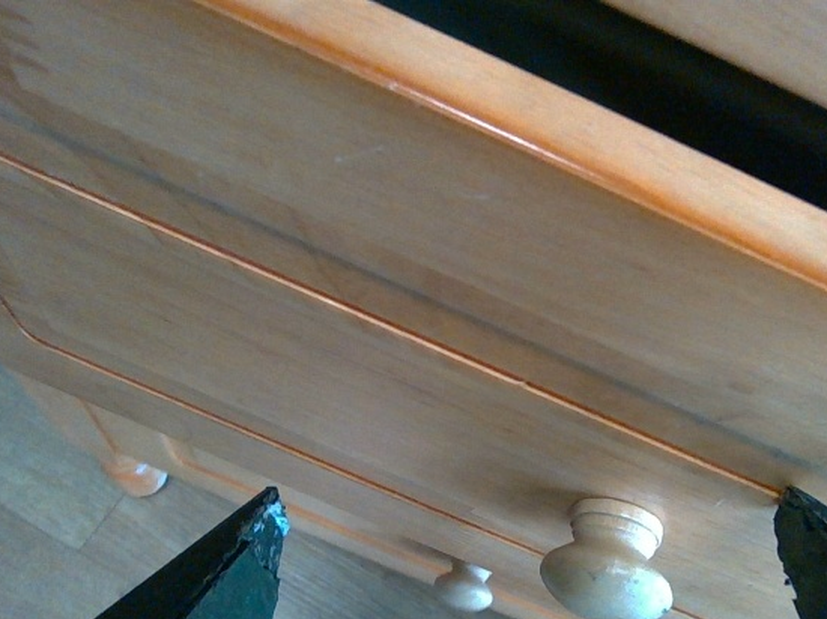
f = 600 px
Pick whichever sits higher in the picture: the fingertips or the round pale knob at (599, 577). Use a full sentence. The fingertips are higher in the picture.
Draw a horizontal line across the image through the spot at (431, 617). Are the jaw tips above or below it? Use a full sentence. In the image, the jaw tips are above the spot at (431, 617).
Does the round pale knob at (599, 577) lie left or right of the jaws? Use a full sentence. Horizontally, the round pale knob at (599, 577) is offset from the gripper to the right.
